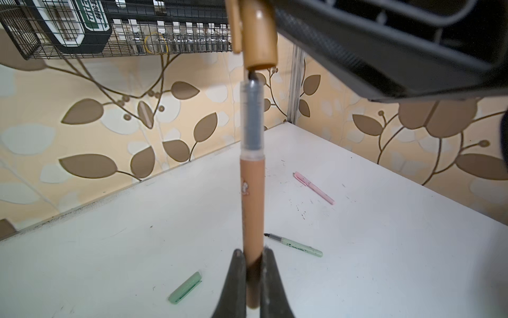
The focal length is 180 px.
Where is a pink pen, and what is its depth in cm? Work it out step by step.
Pixel: (314, 188)
Opposite edges: (294, 173), (333, 203)
Size in pixels = √((333 − 294)² + (203 − 173)²) = 49 px
Actual size ≈ 13.6 cm
Depth = focal length × actual size / size in pixels = 180 × 13.6 / 49 = 50.0 cm
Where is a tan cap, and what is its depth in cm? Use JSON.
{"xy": [259, 36], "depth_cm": 5.9}
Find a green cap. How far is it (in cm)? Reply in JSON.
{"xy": [185, 287], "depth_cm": 31.2}
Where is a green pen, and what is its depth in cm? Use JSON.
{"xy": [297, 246], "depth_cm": 36.9}
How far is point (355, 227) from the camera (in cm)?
40.2
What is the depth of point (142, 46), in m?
0.311
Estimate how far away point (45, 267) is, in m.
0.355
